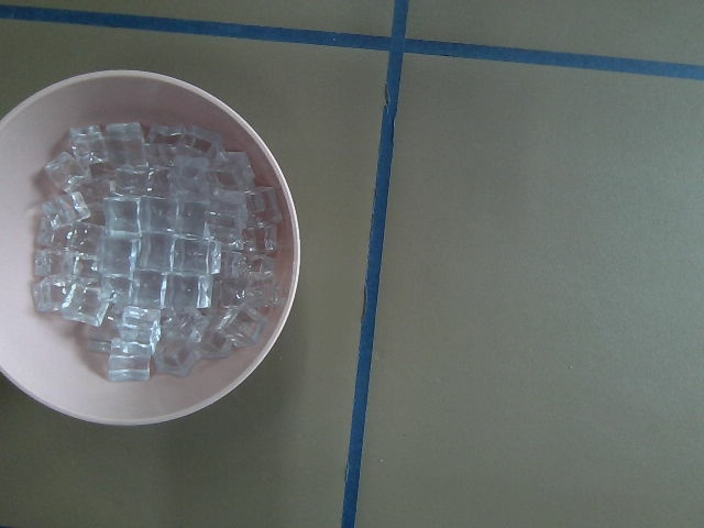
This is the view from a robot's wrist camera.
If the goal is to get the ice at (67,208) farther from the photo's vertical midline, should I tap its left or right side?
Right

To blur out the ice for privacy, which half of the image can stay sharp, right or left?
Right

